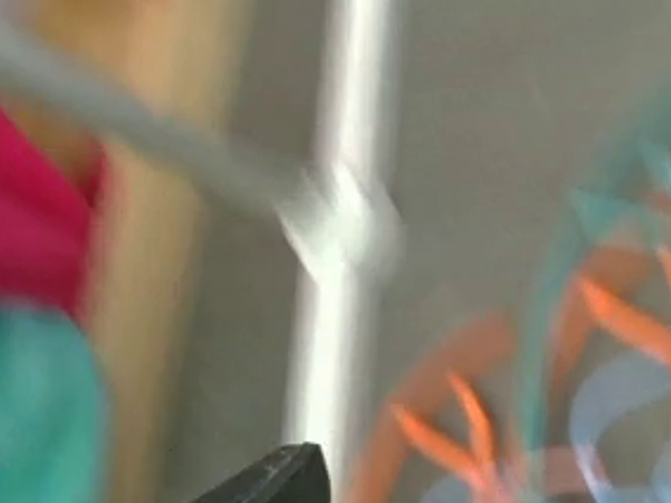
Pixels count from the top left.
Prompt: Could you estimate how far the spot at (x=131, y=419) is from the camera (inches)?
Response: 26.3

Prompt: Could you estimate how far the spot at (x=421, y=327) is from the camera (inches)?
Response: 20.7

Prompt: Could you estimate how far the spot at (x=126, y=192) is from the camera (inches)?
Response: 28.0

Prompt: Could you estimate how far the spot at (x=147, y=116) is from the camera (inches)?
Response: 19.6

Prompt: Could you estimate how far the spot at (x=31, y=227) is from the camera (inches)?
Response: 26.4

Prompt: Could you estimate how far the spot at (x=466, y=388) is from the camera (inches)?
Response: 19.2

